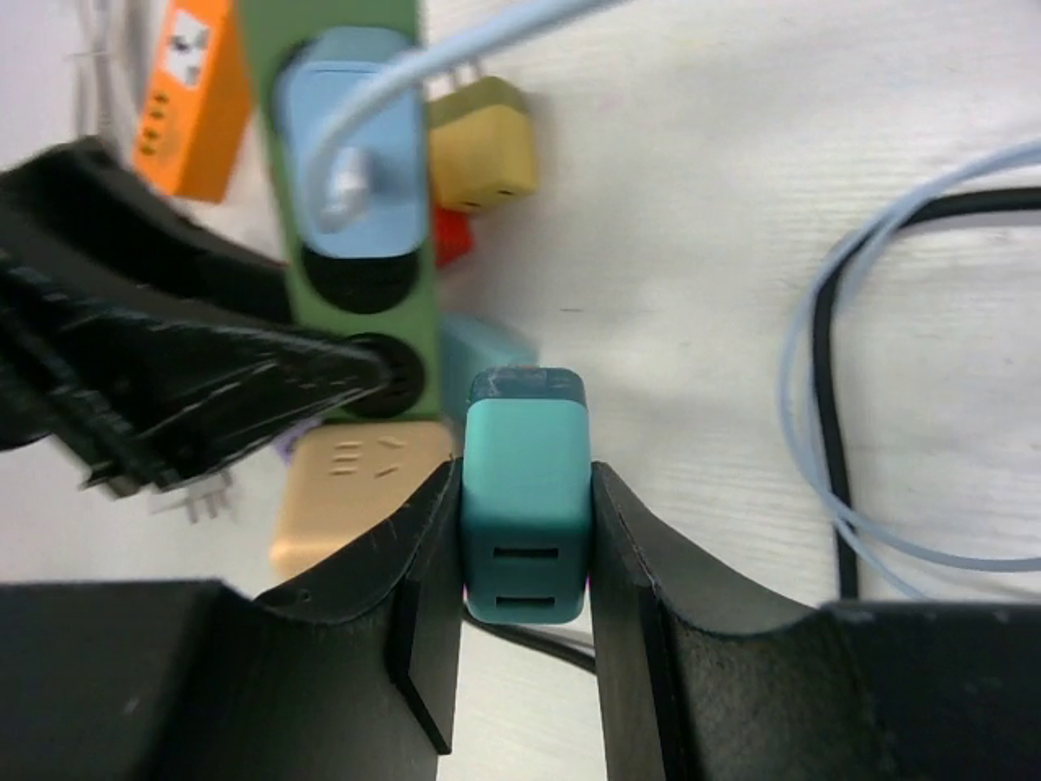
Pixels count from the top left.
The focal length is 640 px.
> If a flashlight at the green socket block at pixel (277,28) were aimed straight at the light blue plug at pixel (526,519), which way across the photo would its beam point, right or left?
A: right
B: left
A: right
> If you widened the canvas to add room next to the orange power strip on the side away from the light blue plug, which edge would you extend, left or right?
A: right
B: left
B: left
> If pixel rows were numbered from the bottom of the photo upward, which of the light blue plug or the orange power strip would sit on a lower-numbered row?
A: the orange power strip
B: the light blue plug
B: the light blue plug
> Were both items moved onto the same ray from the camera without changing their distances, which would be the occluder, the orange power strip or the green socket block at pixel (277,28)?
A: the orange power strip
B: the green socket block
B: the green socket block
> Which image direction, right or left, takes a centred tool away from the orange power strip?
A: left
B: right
B: right
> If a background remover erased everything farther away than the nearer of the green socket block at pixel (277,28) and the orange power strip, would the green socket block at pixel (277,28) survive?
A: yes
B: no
A: yes
